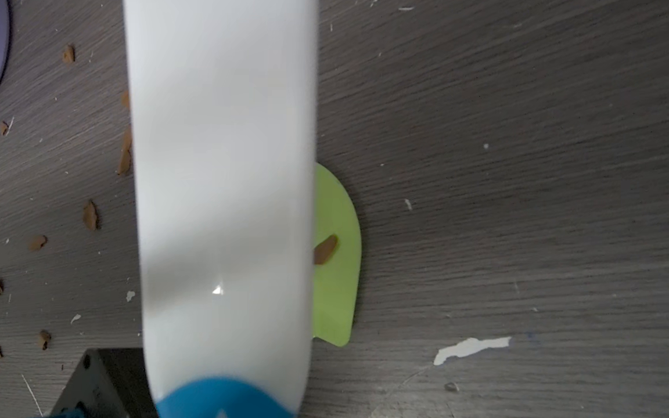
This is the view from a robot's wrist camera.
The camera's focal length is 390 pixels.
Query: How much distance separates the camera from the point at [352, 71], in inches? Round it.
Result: 9 in
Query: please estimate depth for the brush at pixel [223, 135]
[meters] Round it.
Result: 0.06 m
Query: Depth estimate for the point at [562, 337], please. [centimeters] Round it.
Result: 20 cm
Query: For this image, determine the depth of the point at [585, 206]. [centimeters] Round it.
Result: 20 cm
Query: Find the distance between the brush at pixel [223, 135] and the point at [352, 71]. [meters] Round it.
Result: 0.18 m
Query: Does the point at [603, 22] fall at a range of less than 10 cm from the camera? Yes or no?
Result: no
